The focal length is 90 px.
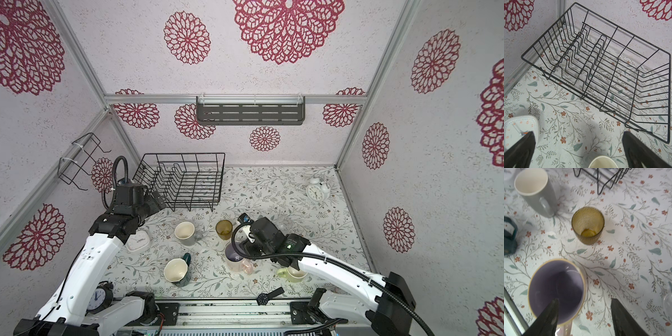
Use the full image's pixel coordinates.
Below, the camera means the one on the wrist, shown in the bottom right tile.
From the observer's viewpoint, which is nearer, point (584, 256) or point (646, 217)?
point (584, 256)

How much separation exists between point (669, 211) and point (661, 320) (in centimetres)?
28.6

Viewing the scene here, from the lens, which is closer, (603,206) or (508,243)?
(508,243)

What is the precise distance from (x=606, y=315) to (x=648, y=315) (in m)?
0.097

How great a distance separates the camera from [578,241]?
0.929 ft

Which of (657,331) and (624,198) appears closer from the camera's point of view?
(657,331)

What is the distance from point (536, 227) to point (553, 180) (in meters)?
0.191

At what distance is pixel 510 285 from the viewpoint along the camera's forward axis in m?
0.254

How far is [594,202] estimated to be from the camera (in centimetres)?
31.9

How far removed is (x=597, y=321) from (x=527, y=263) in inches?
9.32

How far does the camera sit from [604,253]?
27.1 centimetres

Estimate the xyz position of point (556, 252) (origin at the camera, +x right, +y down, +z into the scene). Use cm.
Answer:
(-9.4, 0.0, 27.6)

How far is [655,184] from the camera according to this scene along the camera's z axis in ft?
1.083

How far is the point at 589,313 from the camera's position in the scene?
23.2cm

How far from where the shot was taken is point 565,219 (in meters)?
0.306

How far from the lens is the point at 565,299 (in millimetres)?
237

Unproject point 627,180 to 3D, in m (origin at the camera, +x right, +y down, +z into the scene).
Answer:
(0.141, -0.235, 0.338)
